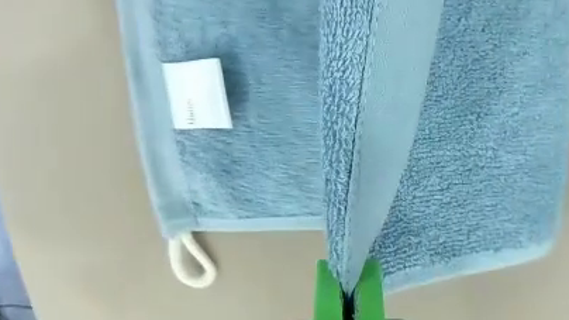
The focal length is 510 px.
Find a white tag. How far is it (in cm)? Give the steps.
Position in the image: (196, 86)
Endpoints: (191, 61), (203, 128)
Span in the image = √((203 - 191)² + (128 - 61)²) = 68 px
Physical span ≈ 3.1 cm
Distance from the camera = focal length × physical span / span in the image = 510 × 3.1 / 68 = 23.2 cm
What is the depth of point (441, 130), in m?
0.208
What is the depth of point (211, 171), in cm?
23.5
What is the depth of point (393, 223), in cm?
22.1
